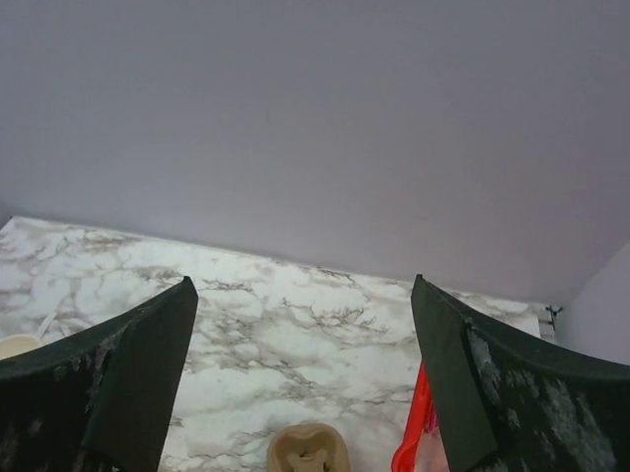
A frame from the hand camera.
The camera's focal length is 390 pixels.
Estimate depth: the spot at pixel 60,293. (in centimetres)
74.0 centimetres
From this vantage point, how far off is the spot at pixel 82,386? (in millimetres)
78 millimetres
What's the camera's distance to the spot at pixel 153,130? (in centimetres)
60.6 centimetres
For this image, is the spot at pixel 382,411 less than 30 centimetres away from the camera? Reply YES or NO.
NO
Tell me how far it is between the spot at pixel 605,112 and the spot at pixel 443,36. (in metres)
0.207 metres
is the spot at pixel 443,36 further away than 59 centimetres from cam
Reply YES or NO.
NO
